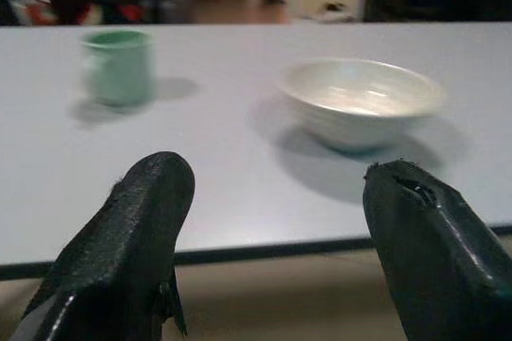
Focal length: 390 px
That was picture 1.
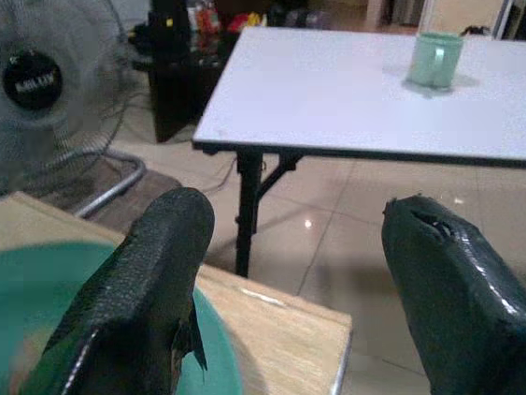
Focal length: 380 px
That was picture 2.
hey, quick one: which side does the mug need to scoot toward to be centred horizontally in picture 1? right
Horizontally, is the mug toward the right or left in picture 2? right
